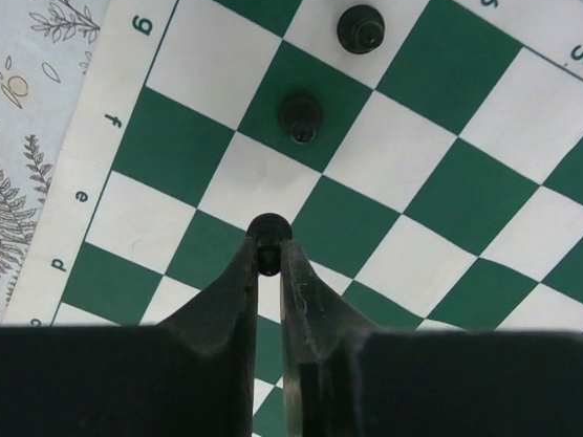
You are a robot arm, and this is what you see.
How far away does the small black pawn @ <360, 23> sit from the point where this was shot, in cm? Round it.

It's 15cm away.

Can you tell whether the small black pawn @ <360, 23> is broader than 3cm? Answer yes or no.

No.

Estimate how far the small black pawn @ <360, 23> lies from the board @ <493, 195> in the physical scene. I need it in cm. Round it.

9cm

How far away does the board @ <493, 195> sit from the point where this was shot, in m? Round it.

Its depth is about 0.18m.

